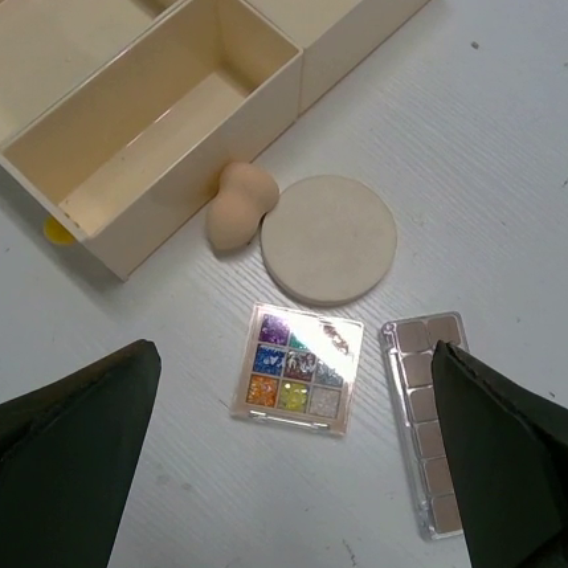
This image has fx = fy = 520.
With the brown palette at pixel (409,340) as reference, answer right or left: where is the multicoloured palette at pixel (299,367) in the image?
Left
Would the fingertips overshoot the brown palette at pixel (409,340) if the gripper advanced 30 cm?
Yes
